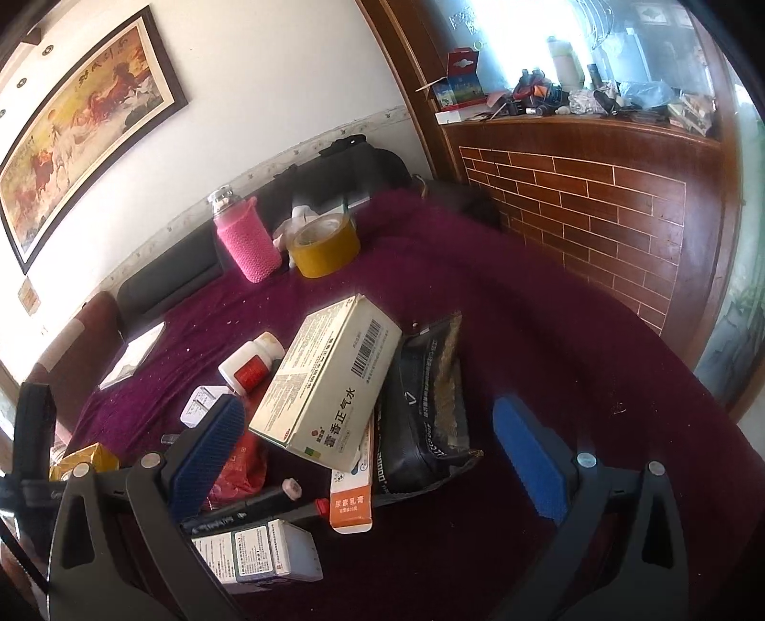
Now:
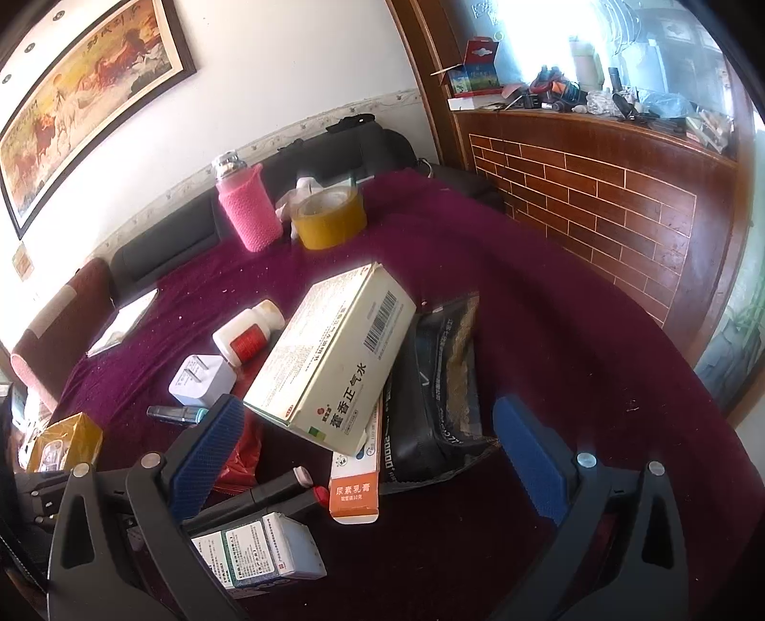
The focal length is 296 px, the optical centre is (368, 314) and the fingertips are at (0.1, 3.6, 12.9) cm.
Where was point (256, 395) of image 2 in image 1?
[259, 421]
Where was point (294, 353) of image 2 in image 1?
[291, 381]
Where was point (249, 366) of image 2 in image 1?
[253, 394]
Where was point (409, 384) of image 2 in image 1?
[396, 405]
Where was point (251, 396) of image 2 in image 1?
[255, 422]
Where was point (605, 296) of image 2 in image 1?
[592, 302]
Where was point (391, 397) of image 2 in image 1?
[382, 417]
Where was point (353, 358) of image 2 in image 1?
[342, 384]
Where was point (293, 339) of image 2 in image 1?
[290, 369]
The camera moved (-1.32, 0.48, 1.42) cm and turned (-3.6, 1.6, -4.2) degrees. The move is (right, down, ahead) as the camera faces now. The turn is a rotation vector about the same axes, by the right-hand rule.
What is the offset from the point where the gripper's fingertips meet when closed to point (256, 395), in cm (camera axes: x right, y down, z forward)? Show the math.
Same point in image 1: (259, 421)
Lens distortion: too large to triangulate
Depth ≈ 15.6 cm
Right of the camera ≈ -6.4 cm
Down from the camera ≈ 4.7 cm
Offset = (right, down, depth) - fingertips = (-6.4, 4.7, 15.6) - (0.1, 3.6, 12.9) = (-6.5, 1.1, 2.7) cm
Between the fingers? no
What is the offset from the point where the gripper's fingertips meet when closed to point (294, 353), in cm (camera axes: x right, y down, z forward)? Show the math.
Same point in image 1: (291, 381)
Lens distortion: too large to triangulate
Depth ≈ 15.8 cm
Right of the camera ≈ -4.1 cm
Down from the camera ≈ 2.1 cm
Offset = (right, down, depth) - fingertips = (-4.1, 2.1, 15.8) - (0.1, 3.6, 12.9) = (-4.2, -1.5, 2.9) cm
Between the fingers? no
